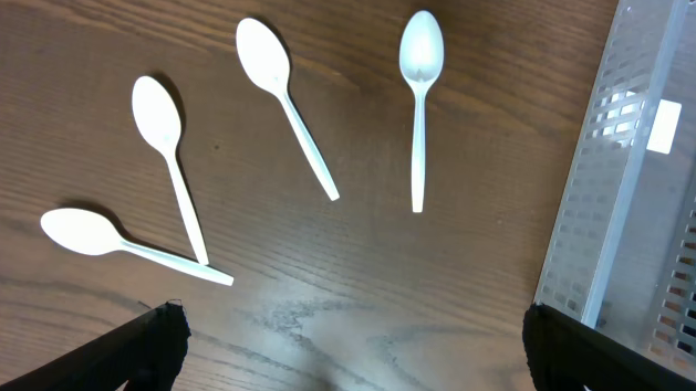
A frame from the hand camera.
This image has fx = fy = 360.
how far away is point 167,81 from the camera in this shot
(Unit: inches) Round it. 12 in.
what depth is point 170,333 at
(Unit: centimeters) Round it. Looks like 9 cm.
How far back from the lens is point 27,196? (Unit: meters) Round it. It's 0.32 m away.
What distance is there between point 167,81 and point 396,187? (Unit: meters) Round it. Somewhere around 0.22 m.
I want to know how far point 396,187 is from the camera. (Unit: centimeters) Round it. Its depth is about 32 cm.
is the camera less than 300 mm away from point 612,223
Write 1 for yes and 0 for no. 1
